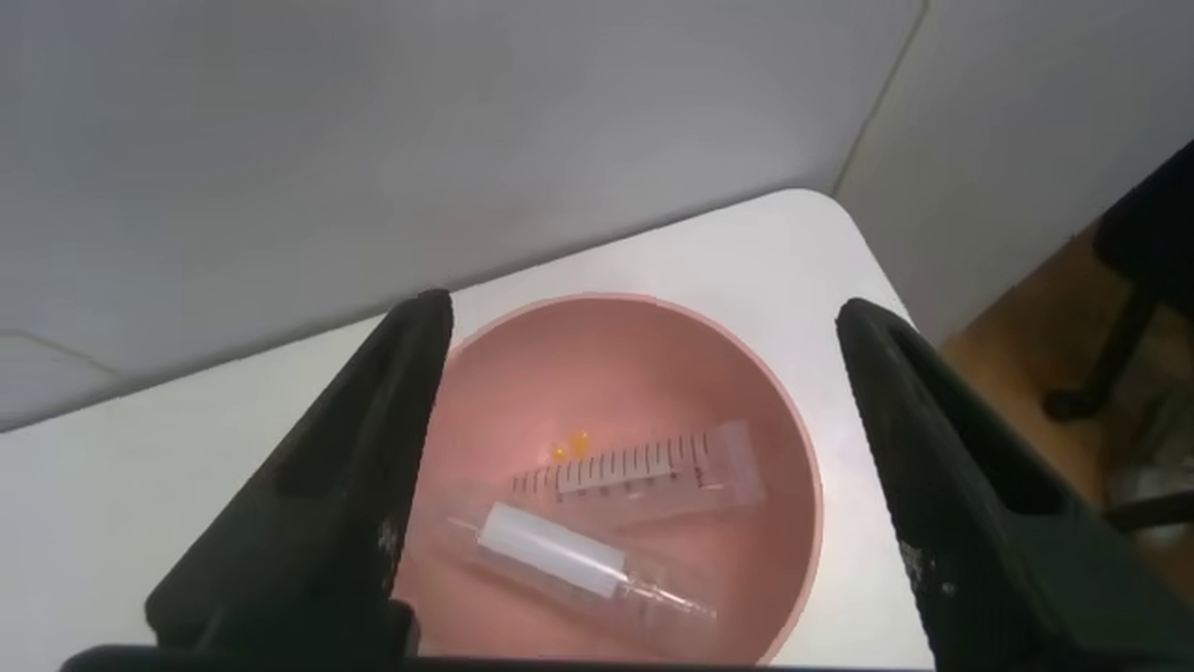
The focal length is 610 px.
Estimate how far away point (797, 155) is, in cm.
31.2
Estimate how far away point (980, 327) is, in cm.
102.6
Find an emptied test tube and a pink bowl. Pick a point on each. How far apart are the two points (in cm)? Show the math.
Emptied test tube: at (681, 475), depth ≈ 25.7 cm
Pink bowl: at (616, 366), depth ≈ 25.8 cm
Offset across the image ≈ 5.4 cm
Depth offset = 25.8 − 25.7 = 0.1 cm
Total distance = √(offset across the image² + depth offset²) = √(5.4² + 0.1²) = 5.4 cm
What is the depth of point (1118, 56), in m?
0.332
